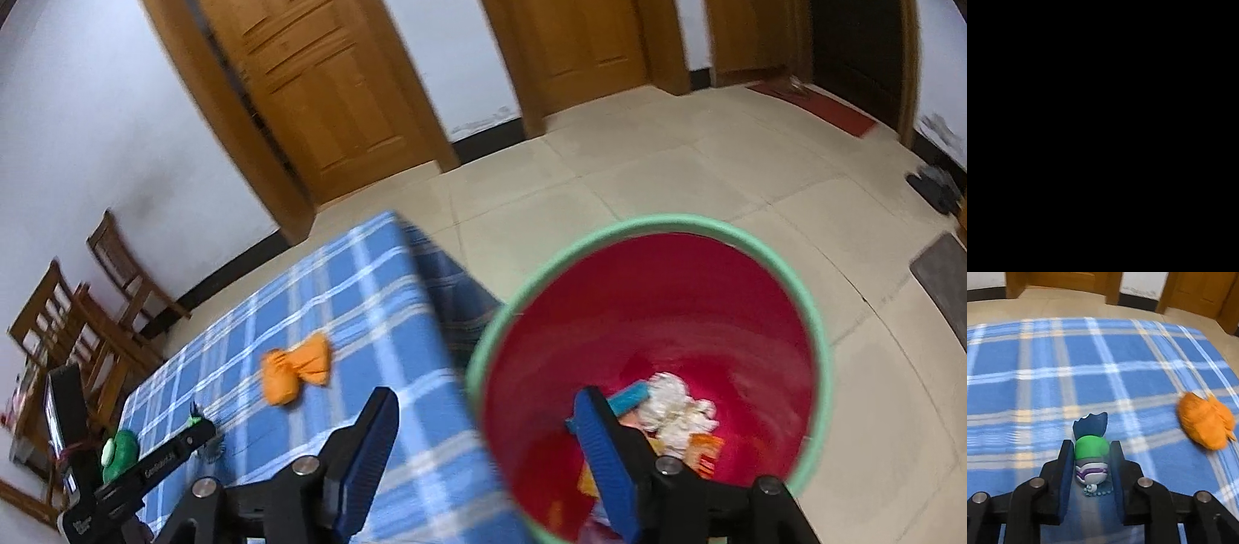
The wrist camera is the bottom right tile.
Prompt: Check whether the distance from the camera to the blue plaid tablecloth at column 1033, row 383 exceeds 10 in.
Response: No.

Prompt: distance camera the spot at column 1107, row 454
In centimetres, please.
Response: 11 cm.

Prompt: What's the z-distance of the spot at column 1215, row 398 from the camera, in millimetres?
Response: 185 mm.

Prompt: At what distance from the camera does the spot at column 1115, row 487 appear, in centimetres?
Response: 9 cm.

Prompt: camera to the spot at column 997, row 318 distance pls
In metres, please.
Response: 1.18 m.

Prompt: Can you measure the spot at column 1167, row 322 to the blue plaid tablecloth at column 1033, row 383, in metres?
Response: 1.61 m.

